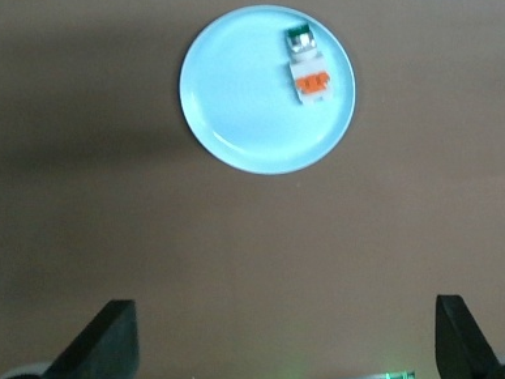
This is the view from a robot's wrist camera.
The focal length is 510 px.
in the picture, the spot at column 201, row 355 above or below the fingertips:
Below.
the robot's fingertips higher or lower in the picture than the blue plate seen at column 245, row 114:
Lower.
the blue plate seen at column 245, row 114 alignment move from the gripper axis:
Left 7.3 cm; up 3.1 cm.
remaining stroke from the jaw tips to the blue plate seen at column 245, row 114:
39.3 cm.
